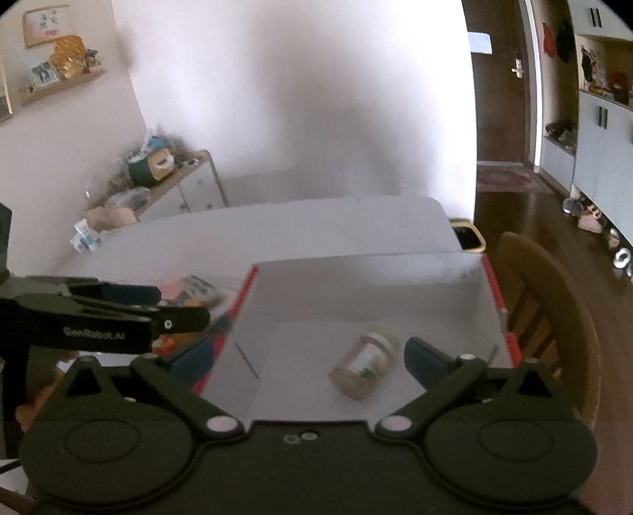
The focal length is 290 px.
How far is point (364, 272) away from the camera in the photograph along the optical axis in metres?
0.35

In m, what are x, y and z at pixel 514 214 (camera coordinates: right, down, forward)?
(1.409, -0.477, 1.733)

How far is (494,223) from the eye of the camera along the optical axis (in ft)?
5.54

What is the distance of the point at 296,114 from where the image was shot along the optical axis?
1.07 metres

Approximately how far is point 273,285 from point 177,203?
88.7cm

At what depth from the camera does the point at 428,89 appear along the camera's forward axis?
90.4 centimetres

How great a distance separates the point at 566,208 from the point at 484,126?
0.99 metres

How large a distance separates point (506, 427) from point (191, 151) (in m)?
1.46

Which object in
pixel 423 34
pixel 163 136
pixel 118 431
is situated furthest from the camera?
pixel 163 136

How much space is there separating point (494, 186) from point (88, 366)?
8.488 ft

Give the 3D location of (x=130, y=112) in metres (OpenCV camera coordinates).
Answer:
(-0.846, -0.778, 1.026)

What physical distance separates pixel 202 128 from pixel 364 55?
2.450ft

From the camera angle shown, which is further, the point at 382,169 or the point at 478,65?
the point at 478,65

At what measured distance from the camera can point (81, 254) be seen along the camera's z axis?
803 millimetres

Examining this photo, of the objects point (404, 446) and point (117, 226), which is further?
point (117, 226)

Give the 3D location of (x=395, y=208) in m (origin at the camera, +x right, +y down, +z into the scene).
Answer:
(0.176, -0.157, 0.617)

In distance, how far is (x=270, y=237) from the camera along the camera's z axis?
23.85 inches

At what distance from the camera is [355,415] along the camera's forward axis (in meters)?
0.30

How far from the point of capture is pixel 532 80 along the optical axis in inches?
60.06

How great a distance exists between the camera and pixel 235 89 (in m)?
1.01

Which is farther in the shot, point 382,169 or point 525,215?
point 525,215

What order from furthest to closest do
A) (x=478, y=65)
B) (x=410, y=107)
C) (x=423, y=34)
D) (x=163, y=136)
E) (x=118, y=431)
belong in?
(x=478, y=65), (x=163, y=136), (x=410, y=107), (x=423, y=34), (x=118, y=431)

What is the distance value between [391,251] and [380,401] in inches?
10.84
